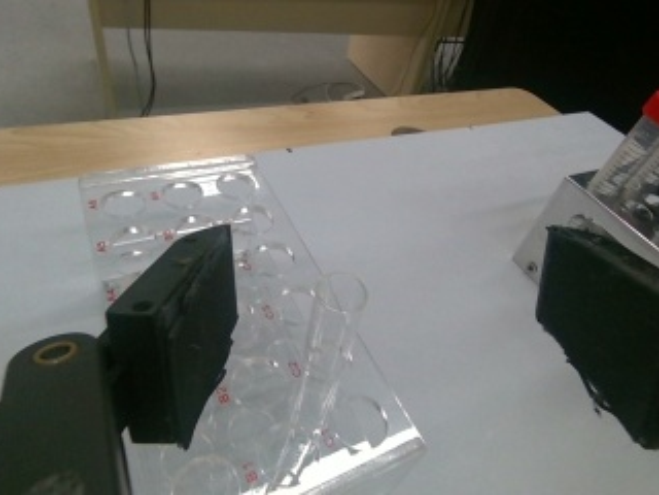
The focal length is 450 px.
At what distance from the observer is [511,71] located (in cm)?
132.1

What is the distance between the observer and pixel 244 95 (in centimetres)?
184.0

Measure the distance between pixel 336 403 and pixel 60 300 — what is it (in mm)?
167

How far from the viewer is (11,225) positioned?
0.850 ft

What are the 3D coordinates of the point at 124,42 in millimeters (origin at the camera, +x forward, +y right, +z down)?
(1925, -875, -877)

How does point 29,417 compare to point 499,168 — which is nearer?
point 29,417

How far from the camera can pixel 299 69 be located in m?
2.12

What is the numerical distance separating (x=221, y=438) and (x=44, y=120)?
170.8cm

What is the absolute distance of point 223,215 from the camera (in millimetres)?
193

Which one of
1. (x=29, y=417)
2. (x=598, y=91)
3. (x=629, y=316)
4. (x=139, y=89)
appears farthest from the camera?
(x=139, y=89)

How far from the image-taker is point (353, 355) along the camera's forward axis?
15.5 cm

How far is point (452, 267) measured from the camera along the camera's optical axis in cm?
29.8

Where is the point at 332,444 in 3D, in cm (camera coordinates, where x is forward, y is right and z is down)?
(13.3, 0.1, 5.9)

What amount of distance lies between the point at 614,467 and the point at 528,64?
1296 mm

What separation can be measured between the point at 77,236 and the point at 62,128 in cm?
15.2

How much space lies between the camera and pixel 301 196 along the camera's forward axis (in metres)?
0.32

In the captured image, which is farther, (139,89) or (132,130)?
(139,89)
